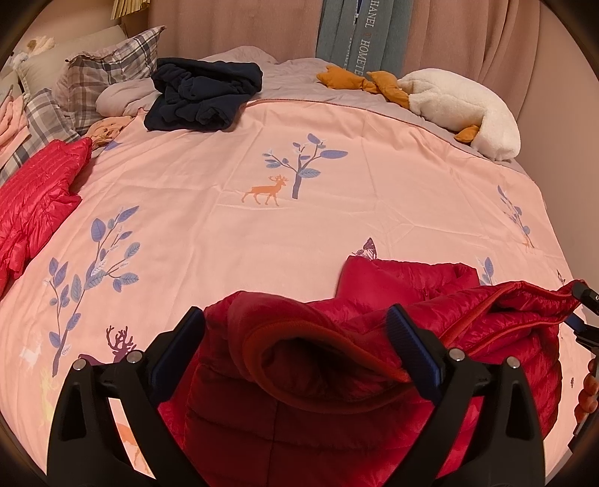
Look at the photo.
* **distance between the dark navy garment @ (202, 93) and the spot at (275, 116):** 18.5 cm.
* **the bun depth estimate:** Bun not found.
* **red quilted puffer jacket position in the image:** (337, 430)
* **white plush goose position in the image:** (464, 108)
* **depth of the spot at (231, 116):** 44.5 cm.
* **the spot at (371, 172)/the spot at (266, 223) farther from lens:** The spot at (371, 172).
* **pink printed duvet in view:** Yes.
